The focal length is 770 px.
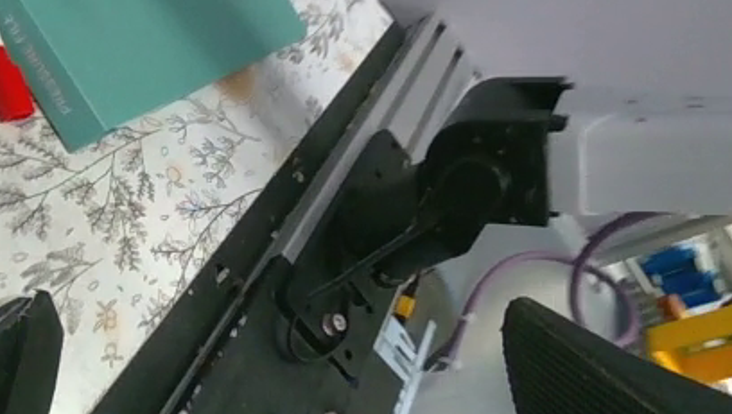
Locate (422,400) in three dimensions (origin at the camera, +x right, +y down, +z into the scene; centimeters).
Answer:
(3.5, 12.4, 50.1)

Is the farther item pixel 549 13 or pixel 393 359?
pixel 549 13

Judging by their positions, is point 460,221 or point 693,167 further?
point 460,221

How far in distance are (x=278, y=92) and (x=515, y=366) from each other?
0.39 metres

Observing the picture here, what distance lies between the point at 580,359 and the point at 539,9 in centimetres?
65.6

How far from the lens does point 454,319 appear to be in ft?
1.86

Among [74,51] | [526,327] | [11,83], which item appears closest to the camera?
[526,327]

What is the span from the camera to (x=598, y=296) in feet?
2.52

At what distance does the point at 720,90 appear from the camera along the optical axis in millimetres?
721

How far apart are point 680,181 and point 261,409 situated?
0.24 meters

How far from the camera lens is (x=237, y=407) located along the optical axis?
1.251 feet

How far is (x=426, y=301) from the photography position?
0.55 meters

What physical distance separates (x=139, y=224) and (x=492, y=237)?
1.168 feet

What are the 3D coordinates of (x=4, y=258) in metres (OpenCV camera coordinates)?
(-0.154, 0.022, 0.314)

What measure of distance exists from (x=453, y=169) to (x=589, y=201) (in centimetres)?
7.2

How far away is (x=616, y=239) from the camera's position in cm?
79.4

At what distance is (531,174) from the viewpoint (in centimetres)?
41.4

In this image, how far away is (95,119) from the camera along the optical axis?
0.36 m

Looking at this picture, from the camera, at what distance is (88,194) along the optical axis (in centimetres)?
36.1

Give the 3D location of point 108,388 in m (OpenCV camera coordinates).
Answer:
(-0.115, 0.081, 0.333)

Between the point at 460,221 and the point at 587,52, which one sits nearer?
the point at 460,221

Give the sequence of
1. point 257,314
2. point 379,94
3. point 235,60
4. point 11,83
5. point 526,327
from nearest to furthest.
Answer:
point 526,327, point 11,83, point 257,314, point 235,60, point 379,94

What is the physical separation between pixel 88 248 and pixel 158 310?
4.6cm
